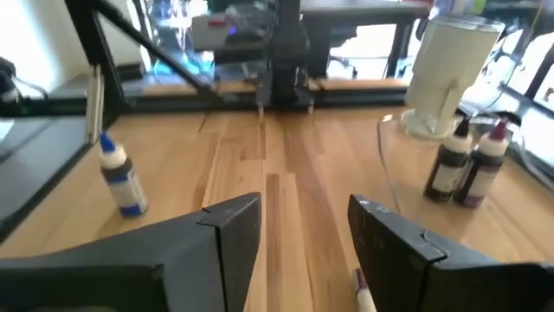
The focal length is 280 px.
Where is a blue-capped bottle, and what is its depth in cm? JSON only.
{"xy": [118, 172], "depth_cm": 32.5}
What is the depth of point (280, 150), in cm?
49.0
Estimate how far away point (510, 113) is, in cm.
51.8
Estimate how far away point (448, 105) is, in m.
0.471
